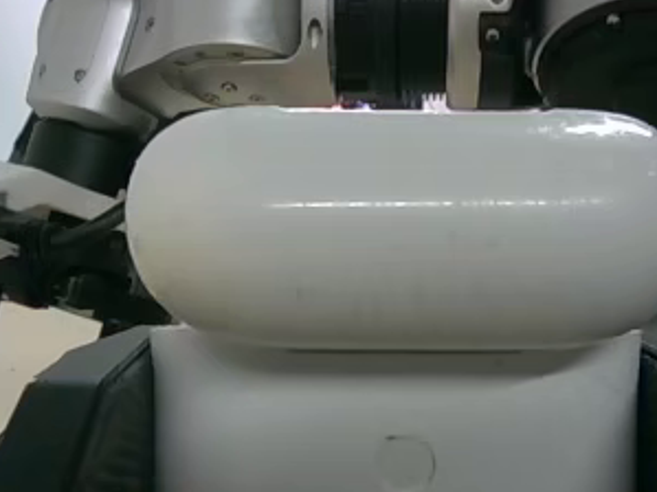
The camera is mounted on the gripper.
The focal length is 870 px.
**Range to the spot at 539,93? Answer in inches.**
11.5 in.

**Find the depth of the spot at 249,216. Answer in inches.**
3.1 in.

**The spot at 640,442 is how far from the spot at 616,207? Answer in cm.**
2.7 cm.

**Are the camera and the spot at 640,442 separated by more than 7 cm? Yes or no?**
Yes.

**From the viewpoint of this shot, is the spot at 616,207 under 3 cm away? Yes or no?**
No.

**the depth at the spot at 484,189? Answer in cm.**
7.9 cm.

